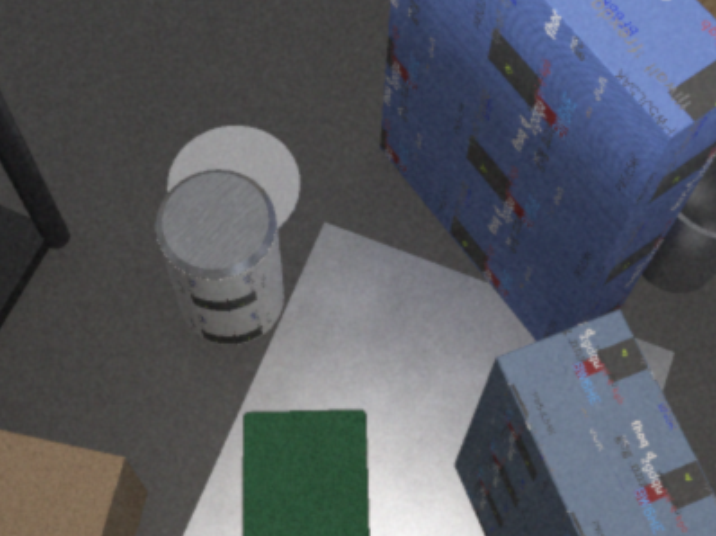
Query: Estimate depth: point (24,520).
Result: 25.3 inches
Query: The box located at (544,71) is it farther from camera than the can located at (222,256)? Reply YES or NO.
Result: NO
Query: Give the depth of the sponge located at (304,513) relative to the camera.
Result: 27.5 inches
Query: depth from camera for point (337,450)
Result: 28.0 inches
Query: Compute the norm of the vector from the sponge located at (304,513) to point (459,27).
Result: 11.2 inches
Query: Looking at this photo, what's the depth of point (459,27)?
Result: 24.1 inches
Query: What's the distance from my viewpoint to point (281,150)?
Result: 32.4 inches
